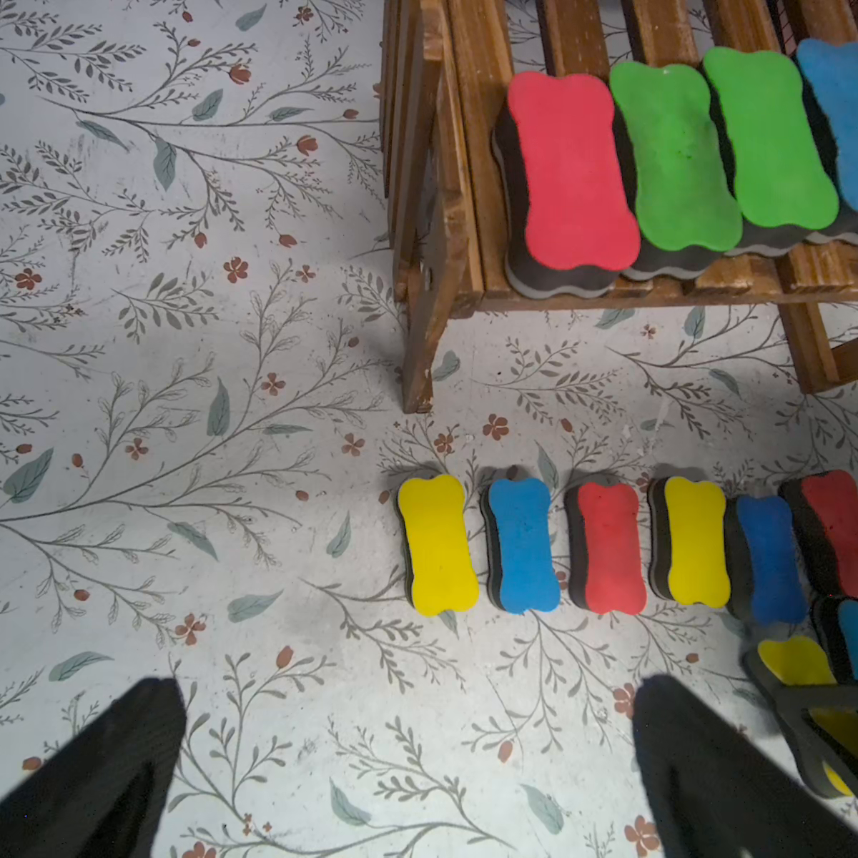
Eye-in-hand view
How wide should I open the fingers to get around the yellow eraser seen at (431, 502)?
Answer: approx. 3.4 cm
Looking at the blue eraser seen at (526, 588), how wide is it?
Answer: approx. 3.5 cm
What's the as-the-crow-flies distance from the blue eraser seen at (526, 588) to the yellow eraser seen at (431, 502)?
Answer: approx. 7.0 cm
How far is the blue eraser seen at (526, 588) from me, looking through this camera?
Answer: approx. 27.2 cm
